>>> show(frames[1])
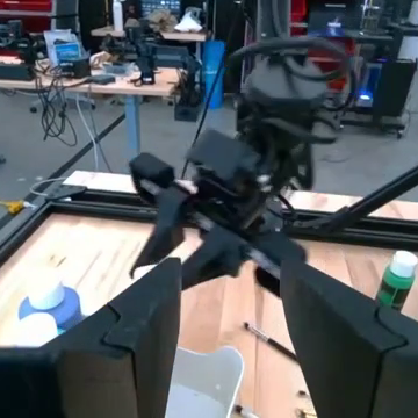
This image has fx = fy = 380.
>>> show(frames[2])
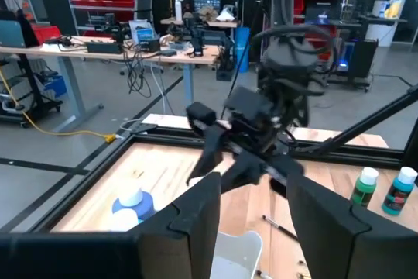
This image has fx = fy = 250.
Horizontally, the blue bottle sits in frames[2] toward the left.
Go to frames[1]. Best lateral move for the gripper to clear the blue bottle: right.
